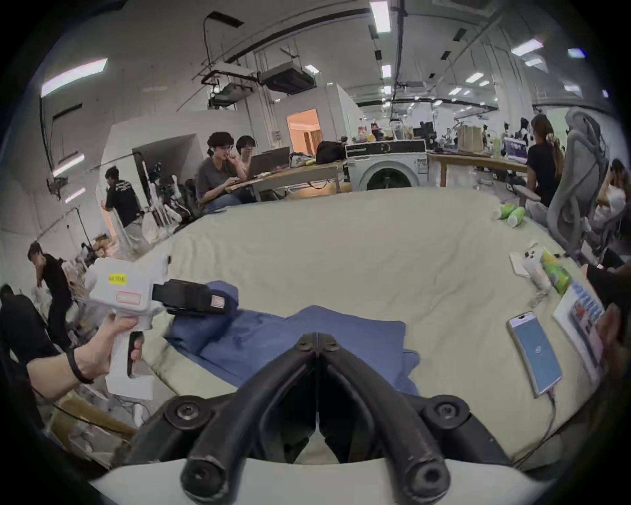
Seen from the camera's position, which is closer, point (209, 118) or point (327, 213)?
point (327, 213)

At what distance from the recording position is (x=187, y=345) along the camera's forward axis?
0.230m

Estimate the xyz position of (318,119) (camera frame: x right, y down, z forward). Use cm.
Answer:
(10.4, -430.5, 507.9)

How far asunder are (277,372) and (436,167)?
150.7 cm

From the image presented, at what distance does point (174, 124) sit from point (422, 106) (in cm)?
851.1

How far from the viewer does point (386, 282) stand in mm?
349

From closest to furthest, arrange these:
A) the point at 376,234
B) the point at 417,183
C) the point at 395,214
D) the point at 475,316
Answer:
the point at 475,316
the point at 376,234
the point at 395,214
the point at 417,183

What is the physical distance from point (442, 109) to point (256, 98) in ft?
23.152

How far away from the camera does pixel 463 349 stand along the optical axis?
188mm

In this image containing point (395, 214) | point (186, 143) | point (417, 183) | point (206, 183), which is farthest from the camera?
point (186, 143)

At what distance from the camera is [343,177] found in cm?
135.3

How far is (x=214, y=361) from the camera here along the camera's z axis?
239mm

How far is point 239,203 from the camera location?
1.488 meters

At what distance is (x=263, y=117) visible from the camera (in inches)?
193.04

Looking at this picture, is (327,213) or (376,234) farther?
(327,213)

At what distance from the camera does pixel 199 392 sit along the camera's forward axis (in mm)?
201

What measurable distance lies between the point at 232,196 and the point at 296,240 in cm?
116.2

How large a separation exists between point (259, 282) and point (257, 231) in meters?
0.365

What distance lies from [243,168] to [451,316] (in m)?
1.825

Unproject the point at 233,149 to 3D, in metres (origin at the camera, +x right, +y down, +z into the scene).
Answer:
(-0.772, -0.974, 1.476)

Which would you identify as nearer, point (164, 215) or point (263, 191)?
point (263, 191)

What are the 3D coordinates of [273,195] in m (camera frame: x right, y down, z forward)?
(-0.433, -0.595, 1.865)

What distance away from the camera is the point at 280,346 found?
0.253 m
